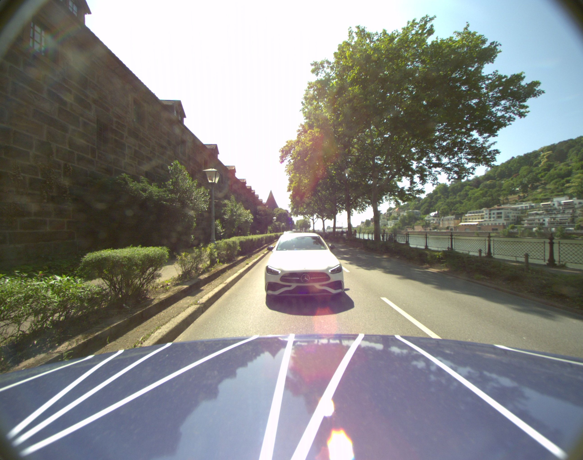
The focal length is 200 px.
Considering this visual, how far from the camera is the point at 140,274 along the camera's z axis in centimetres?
325

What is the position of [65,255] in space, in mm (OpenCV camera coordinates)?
(-7714, 799, 6958)

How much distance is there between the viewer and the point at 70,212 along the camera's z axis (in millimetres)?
7131

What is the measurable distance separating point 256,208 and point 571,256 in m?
40.6

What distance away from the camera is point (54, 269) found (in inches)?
221

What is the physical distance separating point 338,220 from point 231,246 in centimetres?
3924

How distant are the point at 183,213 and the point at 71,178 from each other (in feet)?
15.9

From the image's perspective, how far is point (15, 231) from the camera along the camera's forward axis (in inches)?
227

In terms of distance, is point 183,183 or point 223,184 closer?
point 183,183

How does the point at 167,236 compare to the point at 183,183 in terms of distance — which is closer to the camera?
the point at 167,236

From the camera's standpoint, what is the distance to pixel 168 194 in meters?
10.3

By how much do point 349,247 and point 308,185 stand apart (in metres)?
23.8

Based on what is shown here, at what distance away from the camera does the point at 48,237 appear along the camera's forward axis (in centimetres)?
654

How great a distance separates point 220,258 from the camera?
25.6 feet

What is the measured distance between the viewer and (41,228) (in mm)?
6312

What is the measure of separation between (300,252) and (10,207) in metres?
8.42

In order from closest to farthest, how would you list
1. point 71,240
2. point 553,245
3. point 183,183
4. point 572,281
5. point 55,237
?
point 572,281, point 55,237, point 71,240, point 553,245, point 183,183

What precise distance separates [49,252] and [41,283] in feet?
7.08

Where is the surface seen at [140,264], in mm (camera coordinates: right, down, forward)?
(-2452, 517, 3304)

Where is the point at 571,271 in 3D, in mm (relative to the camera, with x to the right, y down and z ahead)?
(10266, 1455, 7535)

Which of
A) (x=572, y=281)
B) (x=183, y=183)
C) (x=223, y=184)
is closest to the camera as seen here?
(x=572, y=281)

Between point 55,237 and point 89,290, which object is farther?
point 55,237

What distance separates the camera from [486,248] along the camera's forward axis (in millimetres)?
10664
